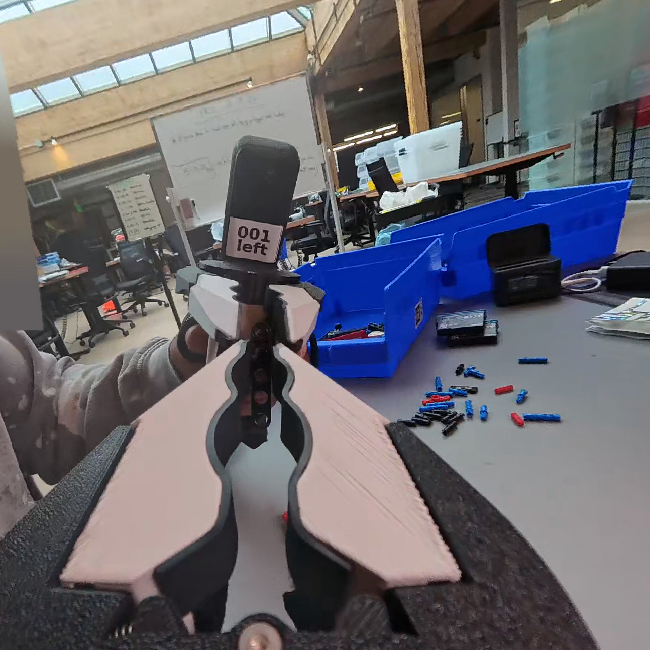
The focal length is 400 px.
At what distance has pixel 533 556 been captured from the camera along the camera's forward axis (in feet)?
0.22

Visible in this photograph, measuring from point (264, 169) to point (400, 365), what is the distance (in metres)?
0.28

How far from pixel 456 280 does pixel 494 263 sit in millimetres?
53

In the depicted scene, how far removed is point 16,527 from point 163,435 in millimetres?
32

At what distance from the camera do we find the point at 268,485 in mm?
312

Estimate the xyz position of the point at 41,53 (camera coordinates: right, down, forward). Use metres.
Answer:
(-3.170, -2.964, 4.563)

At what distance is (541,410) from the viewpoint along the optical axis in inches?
13.70

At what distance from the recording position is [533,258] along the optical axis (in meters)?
0.62

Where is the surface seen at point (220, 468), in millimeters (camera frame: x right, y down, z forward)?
(-22, 30, 77)

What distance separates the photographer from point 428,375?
447 millimetres

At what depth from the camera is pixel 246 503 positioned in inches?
11.61

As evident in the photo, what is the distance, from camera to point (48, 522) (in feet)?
0.20

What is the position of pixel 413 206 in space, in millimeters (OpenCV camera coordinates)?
(497, -676, 2678)

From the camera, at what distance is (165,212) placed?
2.35 meters

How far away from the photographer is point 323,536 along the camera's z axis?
0.216ft
